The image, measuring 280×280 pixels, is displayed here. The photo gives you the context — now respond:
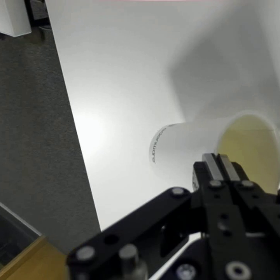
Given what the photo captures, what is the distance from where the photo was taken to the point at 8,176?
2.49 metres

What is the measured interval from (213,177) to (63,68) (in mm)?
264

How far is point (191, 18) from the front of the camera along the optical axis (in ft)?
0.72

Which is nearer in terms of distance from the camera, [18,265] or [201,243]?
[201,243]

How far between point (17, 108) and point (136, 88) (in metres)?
1.72

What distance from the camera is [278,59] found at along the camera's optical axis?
0.634 feet

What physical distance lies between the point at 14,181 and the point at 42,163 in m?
0.65

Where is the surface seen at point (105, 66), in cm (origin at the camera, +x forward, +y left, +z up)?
(30.3, 3.5, 7.7)

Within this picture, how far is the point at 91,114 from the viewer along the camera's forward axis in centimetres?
36.1

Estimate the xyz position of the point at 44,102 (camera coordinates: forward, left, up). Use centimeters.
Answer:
(163.8, 52.7, 20.8)

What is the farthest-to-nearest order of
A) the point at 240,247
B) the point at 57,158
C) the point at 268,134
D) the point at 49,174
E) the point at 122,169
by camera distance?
the point at 49,174
the point at 57,158
the point at 122,169
the point at 268,134
the point at 240,247

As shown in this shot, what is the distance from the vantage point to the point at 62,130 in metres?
1.66

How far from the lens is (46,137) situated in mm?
1803

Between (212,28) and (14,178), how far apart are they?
2516 millimetres

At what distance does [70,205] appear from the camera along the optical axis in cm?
206.3

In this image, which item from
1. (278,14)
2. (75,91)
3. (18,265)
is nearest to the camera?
(278,14)

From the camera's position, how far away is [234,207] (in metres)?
0.10

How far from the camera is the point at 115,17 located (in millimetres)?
264

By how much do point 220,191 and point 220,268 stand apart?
0.157 ft

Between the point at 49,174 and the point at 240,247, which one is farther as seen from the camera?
the point at 49,174

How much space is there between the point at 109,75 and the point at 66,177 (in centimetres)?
167.8

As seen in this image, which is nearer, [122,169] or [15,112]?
[122,169]

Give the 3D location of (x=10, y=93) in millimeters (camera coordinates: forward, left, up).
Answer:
(1793, 768, 279)
